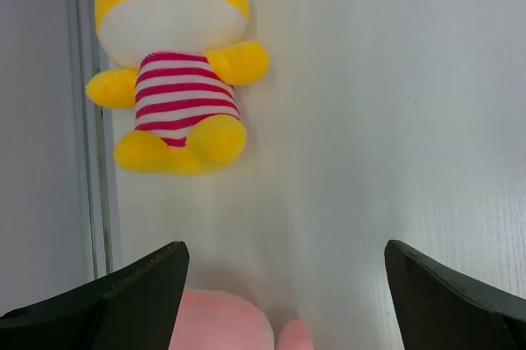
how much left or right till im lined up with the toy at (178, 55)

7.4 centimetres left, more or less.

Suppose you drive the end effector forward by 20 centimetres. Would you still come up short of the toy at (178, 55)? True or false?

false

